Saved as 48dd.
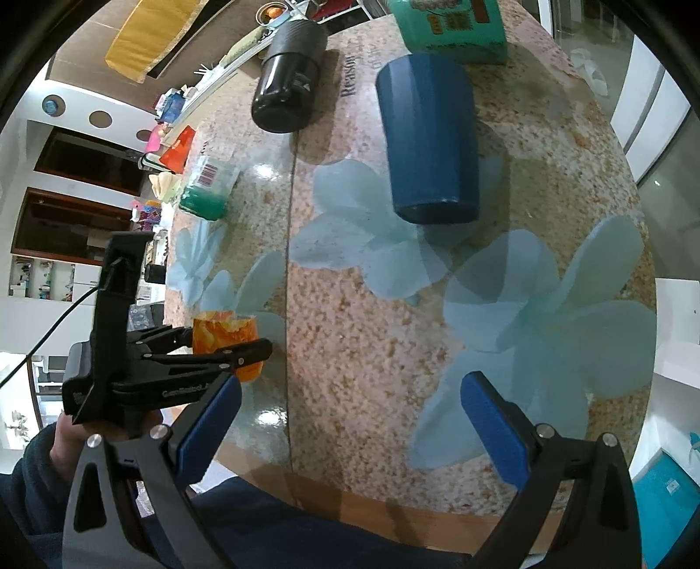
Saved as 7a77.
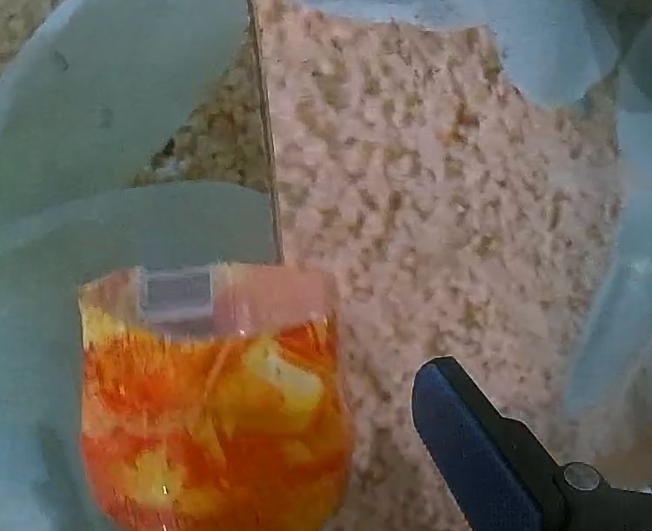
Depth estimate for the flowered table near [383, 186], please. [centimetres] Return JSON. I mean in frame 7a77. {"result_cm": 16.2}
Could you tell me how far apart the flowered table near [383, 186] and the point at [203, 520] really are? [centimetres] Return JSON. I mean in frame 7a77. {"result_cm": 10.7}
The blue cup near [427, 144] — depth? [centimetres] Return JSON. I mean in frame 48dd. {"result_cm": 13.7}
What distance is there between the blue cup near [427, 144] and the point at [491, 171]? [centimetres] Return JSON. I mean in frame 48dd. {"result_cm": 7.2}
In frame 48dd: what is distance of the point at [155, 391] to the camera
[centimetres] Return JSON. {"result_cm": 12.0}
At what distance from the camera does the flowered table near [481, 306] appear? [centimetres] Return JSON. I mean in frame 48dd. {"result_cm": 17.4}
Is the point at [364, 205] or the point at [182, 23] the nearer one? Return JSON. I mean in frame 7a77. {"result": "point at [182, 23]"}
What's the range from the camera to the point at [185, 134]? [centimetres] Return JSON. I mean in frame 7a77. {"result_cm": 13.7}
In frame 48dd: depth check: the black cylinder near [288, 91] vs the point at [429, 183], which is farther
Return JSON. {"result": "black cylinder near [288, 91]"}
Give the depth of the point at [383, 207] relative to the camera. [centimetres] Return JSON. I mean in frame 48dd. {"result_cm": 21.5}
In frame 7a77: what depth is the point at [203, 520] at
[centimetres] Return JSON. {"result_cm": 9.5}
